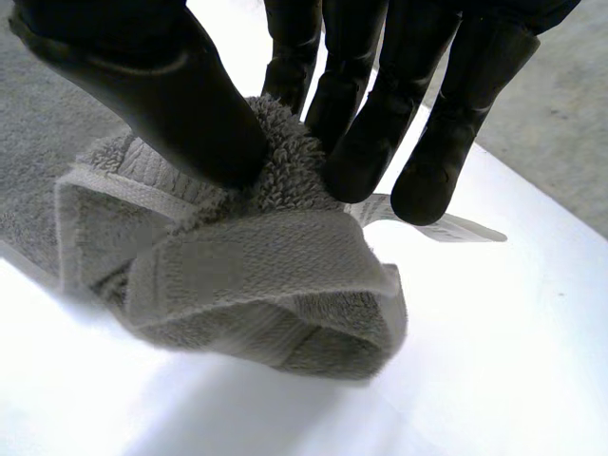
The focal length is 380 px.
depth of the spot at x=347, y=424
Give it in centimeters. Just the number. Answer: 24.5
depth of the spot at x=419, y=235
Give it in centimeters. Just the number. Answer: 40.4
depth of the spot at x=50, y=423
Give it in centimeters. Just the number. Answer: 19.0
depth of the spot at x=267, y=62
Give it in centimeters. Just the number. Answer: 55.6
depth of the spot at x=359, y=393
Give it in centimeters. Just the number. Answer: 26.1
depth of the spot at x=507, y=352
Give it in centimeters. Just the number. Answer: 34.6
